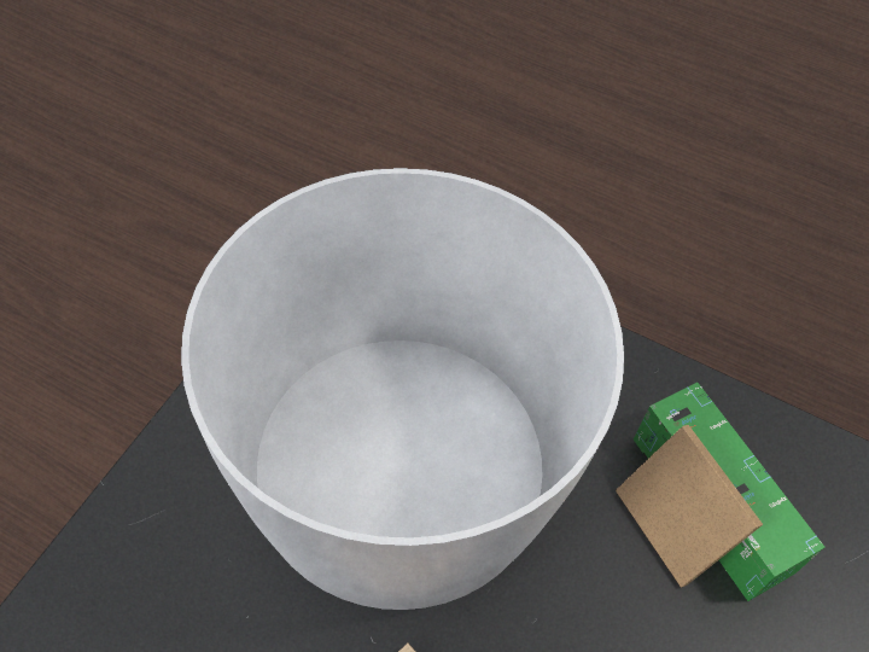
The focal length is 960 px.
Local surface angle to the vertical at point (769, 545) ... 90°
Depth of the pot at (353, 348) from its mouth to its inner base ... 6.4 inches
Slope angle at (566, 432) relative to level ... 82°
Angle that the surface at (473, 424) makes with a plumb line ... 90°
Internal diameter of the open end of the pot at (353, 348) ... 9.0 inches
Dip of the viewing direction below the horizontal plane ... 57°
